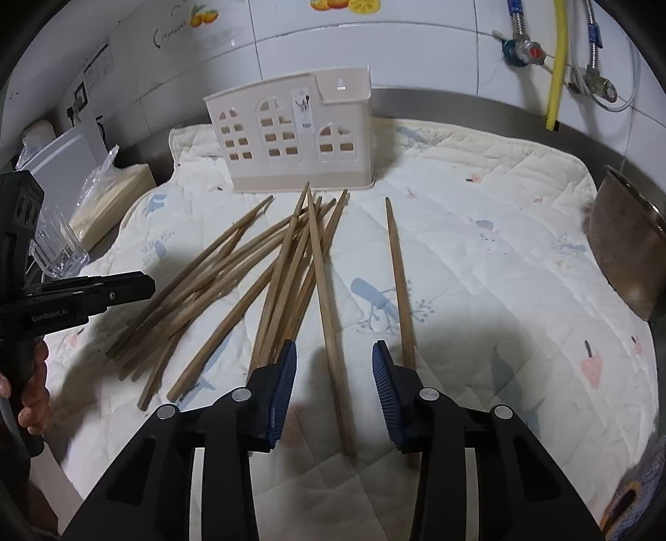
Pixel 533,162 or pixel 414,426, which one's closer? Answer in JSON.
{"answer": "pixel 414,426"}

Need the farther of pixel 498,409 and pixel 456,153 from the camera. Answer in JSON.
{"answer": "pixel 456,153"}

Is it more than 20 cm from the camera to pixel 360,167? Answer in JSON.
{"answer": true}

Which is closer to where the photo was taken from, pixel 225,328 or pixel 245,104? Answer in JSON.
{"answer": "pixel 225,328"}

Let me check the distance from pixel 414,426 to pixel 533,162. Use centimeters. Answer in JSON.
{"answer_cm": 39}

